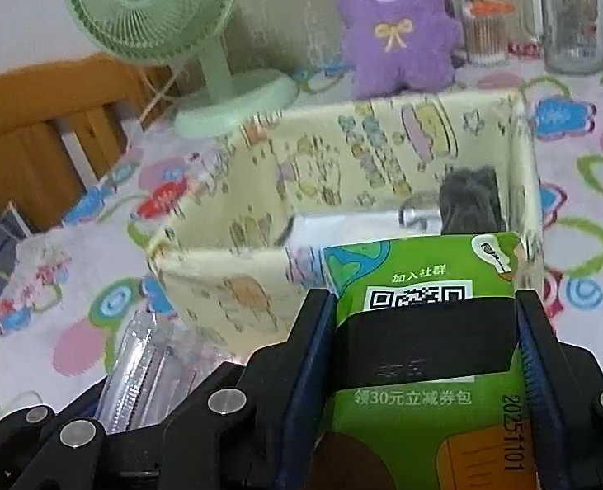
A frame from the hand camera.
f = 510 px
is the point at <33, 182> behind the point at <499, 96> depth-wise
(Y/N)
Y
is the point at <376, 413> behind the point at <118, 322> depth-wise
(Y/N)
N
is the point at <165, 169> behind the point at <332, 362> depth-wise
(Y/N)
Y
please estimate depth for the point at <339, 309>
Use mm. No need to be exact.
Approx. 115 mm
